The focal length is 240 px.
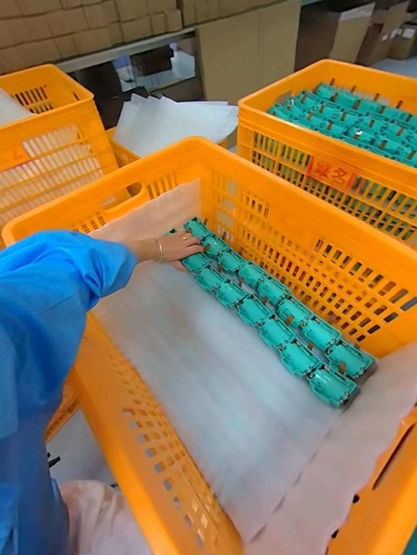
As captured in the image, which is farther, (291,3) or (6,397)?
(291,3)

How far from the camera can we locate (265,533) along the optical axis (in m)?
0.350

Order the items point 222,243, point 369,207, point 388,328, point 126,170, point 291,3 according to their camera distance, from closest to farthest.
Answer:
point 388,328
point 126,170
point 369,207
point 222,243
point 291,3

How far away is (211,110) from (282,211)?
1050mm

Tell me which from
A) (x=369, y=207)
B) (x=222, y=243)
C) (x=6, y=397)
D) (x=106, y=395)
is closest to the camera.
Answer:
(x=6, y=397)

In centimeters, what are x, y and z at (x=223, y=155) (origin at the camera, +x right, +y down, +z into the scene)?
(3.4, -27.6, 53.1)

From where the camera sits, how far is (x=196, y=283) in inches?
26.33

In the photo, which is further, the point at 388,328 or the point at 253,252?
the point at 253,252

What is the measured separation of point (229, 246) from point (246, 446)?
49.5 centimetres

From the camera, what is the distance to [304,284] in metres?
0.573

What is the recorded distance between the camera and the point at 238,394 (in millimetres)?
518

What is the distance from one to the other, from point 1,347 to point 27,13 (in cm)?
140.1

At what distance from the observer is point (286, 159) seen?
0.658 meters

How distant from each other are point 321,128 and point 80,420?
4.520ft

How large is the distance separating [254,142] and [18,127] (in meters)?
0.669

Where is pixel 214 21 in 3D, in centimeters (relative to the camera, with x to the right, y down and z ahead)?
(3.4, -150.0, 137.1)

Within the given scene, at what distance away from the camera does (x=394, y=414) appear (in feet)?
1.006

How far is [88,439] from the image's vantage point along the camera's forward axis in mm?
939

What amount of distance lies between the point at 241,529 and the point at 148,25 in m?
1.925

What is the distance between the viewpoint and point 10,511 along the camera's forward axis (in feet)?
0.542

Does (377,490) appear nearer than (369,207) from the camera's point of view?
Yes

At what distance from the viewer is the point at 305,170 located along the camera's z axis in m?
0.647

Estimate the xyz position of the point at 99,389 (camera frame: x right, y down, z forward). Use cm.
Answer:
(-13.9, 14.3, 30.2)
